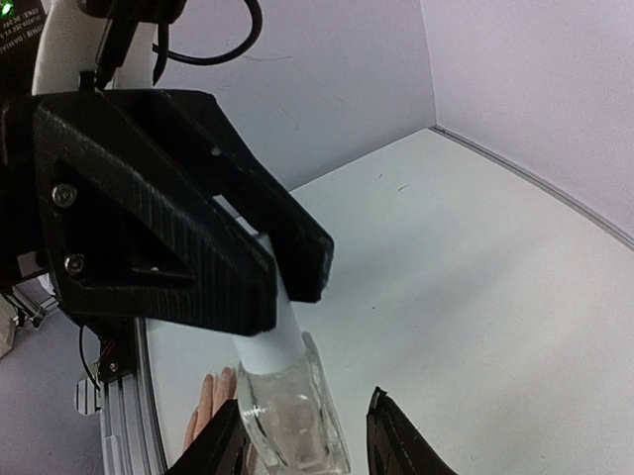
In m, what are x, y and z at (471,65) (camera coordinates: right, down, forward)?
(0.322, -0.346, 0.571)

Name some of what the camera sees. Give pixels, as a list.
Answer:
- small clear bottle (293, 425)

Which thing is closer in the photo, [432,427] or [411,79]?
[432,427]

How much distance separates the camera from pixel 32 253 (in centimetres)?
9.4

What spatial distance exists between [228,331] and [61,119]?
0.07 meters

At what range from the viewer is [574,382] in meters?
0.28

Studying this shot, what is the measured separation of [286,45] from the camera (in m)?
0.58

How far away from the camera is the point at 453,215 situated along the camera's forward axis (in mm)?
519

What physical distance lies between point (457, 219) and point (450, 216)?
0.044 feet

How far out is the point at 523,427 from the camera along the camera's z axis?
266 mm

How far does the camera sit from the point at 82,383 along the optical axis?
0.45 meters

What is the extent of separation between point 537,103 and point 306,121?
1.470ft

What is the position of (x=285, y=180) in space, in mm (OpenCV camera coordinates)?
(-51, -124, 724)

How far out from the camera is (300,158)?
0.71 m

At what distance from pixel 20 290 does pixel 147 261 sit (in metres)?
0.77

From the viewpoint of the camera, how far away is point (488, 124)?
0.61 m

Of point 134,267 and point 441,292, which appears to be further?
point 441,292

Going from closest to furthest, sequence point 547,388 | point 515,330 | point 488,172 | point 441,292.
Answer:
point 547,388
point 515,330
point 441,292
point 488,172
